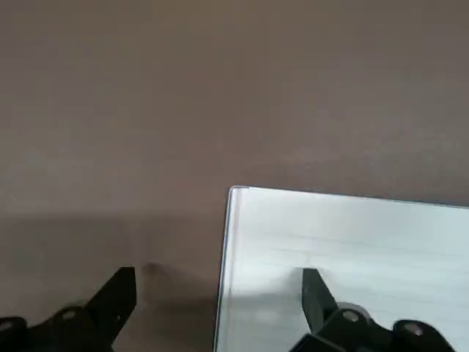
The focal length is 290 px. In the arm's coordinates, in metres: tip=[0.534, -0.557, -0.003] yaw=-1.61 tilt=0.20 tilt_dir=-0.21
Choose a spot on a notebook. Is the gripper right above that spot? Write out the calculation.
Notebook: at (388, 257)
Going straight down, the gripper lands at: (220, 272)
Offset right in the picture ≈ 0.088 m
Offset up in the picture ≈ 0.010 m
Picture right, in the arm's axes = (cos(yaw), sin(yaw)) = (cos(-1.61), sin(-1.61)) = (-0.039, -0.999)
Picture up, in the arm's axes = (-sin(yaw), cos(yaw)) = (0.999, -0.039)
Move = offset right × picture right + offset up × picture up = 0.088 × (-0.039, -0.999) + 0.010 × (0.999, -0.039) = (0.007, -0.088) m
Target = tip + move = (0.534, -0.557) + (0.007, -0.088) = (0.541, -0.645) m
Length of the move = √(0.007² + (-0.088)²) = 0.088 m
Lined up (within 0.02 m)? 0.088 ≥ 0.02, so no
